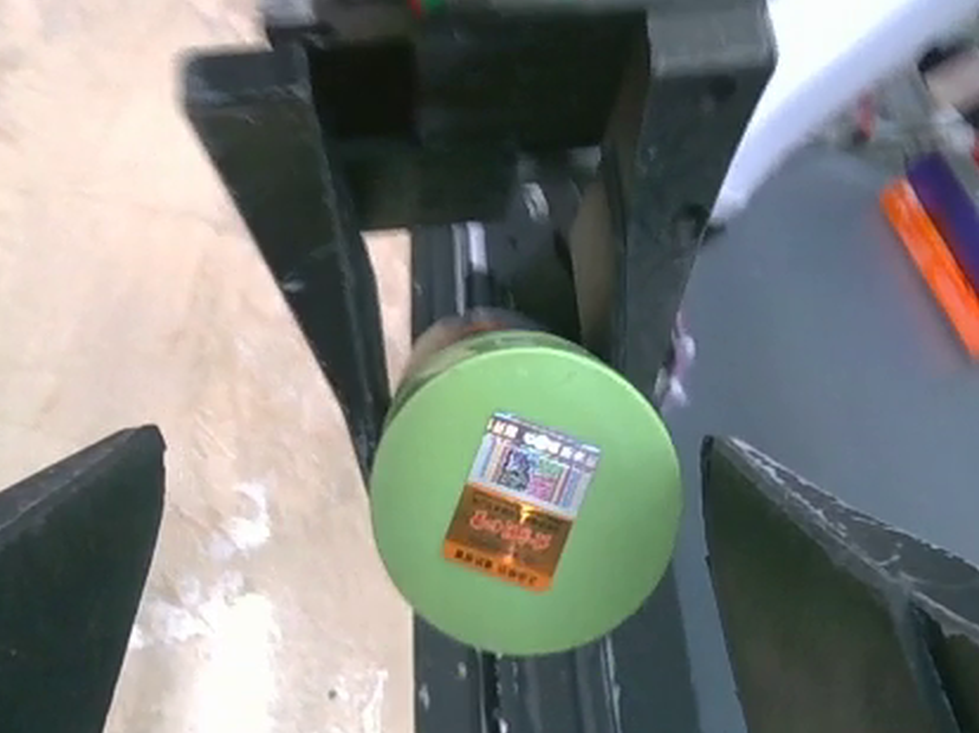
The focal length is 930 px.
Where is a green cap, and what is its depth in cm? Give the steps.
Pixel: (523, 481)
Opposite edges: (476, 646), (576, 348)
Size in the image = sqrt((576 - 476)**2 + (646 - 348)**2) = 314 px
Real size ~ 5.0 cm
Distance from the camera = focal length * real size / size in the image = 930 * 5.0 / 314 = 14.8 cm
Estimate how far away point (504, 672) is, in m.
0.43
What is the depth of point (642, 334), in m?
0.20
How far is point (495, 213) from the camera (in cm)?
23.3
